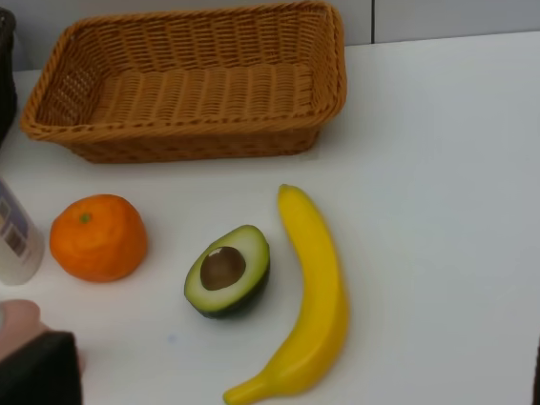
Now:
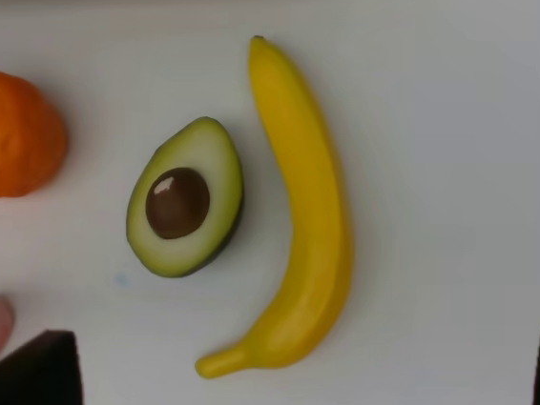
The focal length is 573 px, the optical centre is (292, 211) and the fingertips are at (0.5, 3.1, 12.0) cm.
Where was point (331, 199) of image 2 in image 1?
[331, 262]
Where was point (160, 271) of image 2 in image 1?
[204, 309]
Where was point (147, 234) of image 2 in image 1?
[199, 289]
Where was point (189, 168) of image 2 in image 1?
[233, 247]
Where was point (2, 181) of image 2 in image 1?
[104, 255]
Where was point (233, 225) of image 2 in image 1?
[260, 283]
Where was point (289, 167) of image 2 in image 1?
[302, 246]
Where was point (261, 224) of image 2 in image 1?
[281, 301]
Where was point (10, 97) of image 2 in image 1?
[121, 205]
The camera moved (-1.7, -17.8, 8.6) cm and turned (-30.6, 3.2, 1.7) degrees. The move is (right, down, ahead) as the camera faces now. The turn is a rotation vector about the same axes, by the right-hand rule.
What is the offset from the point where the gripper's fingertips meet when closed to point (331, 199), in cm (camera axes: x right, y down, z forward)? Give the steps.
Match in image 1: (331, 262)
Lens distortion: small
Without the rotation = (331, 262) rotated by (30.6, -3.2, -1.7) degrees = (297, -63)
Shift in y = -63 - 199 = -262 px
Pixels from centre = -63 - 211 = -274 px
Depth = (focal length * move down - pixels from centre * move ahead) / shift = (573 * (-17.8) - (-274) * 8.6) / (-262) = (-10199.4 - (-2356.4)) / (-262) = -7843 / (-262) = 29.9 cm
Right of the camera = (x - centre x) * depth / focal length = (331 - 292) * 29.9 / 573 = 2.0 cm
Down from the camera = (y - centre y) * depth / focal length = (199 - 211) * 29.9 / 573 = -0.6 cm
From the fingertips = (right, down, depth) - fingertips = (2.0, -0.6, 29.9) - (0.5, 3.1, 12.0) = (1.5, -3.7, 17.9) cm
Between the fingers? no
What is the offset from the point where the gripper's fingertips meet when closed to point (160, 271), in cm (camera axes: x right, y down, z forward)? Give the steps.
Match in image 1: (204, 309)
Lens distortion: small
Without the rotation = (204, 309) rotated by (30.6, -3.2, -1.7) degrees = (163, -5)
Shift in y = -5 - 271 = -276 px
Pixels from centre = -5 - 211 = -216 px
Depth = (focal length * move down - pixels from centre * move ahead) / shift = (573 * (-17.8) - (-216) * 8.6) / (-276) = (-10199.4 - (-1857.6)) / (-276) = -8341.8 / (-276) = 30.2 cm
Right of the camera = (x - centre x) * depth / focal length = (160 - 292) * 30.2 / 573 = -7.0 cm
Down from the camera = (y - centre y) * depth / focal length = (271 - 211) * 30.2 / 573 = 3.2 cm
From the fingertips = (right, down, depth) - fingertips = (-7.0, 3.2, 30.2) - (0.5, 3.1, 12.0) = (-7.5, 0.1, 18.2) cm
Between the fingers? no
